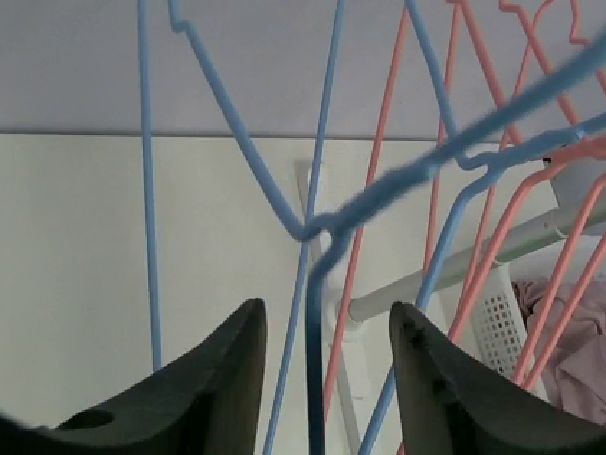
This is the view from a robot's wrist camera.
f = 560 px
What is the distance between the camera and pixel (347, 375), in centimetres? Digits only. 59.2
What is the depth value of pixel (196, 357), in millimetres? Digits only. 99
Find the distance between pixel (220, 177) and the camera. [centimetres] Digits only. 62.0
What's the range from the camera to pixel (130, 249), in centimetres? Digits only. 54.5
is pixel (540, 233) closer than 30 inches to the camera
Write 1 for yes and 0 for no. 1
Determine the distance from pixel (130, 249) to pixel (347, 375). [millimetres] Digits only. 255
